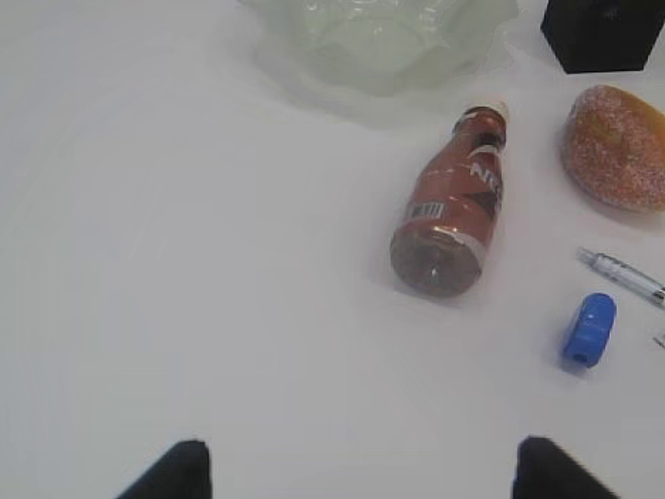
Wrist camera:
What's the minimum gripper opening that fits around the coffee bottle near <451, 204> in meters?
Approximately 0.055m
How far off is the coffee bottle near <451, 204> from whoever took this picture in meters?
Approximately 0.409m
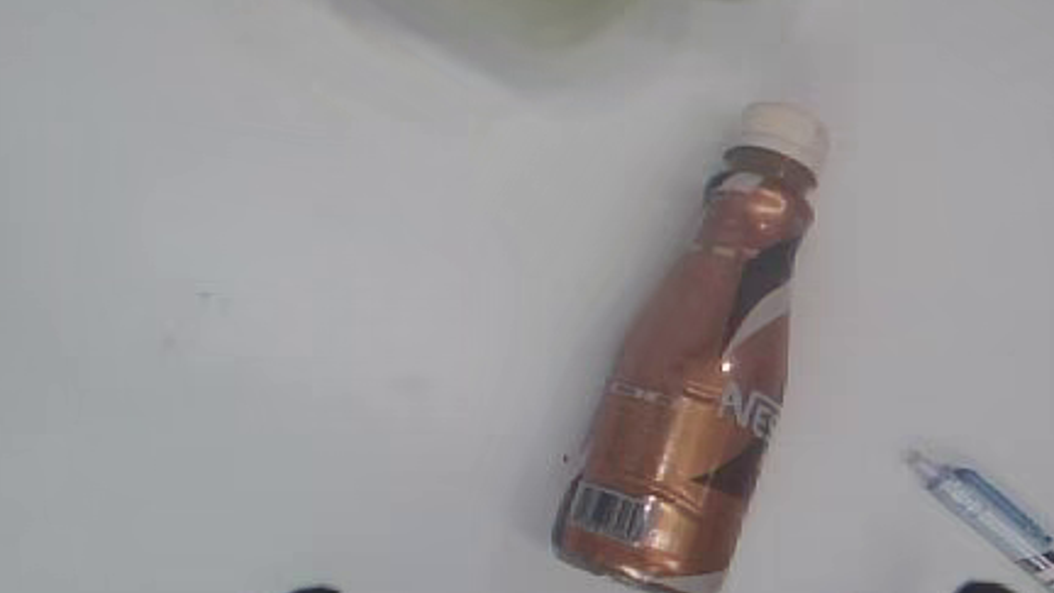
What's the minimum gripper opening that fits around the coffee near <689, 408> in meters?
Approximately 0.052m
How far off is the coffee near <689, 408> from whoever took this picture in meters?
Approximately 0.365m
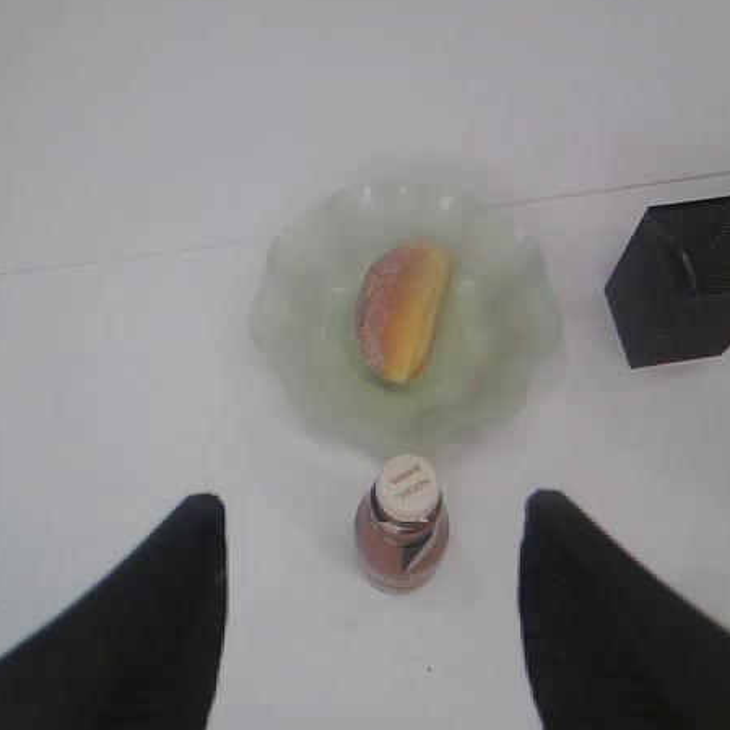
What's the minimum gripper opening that fits around the bread near <404, 309> in meters?
Approximately 0.058m
How far off is the pale green plate near <308, 303> from whoever took this picture in meters?
Approximately 0.605m
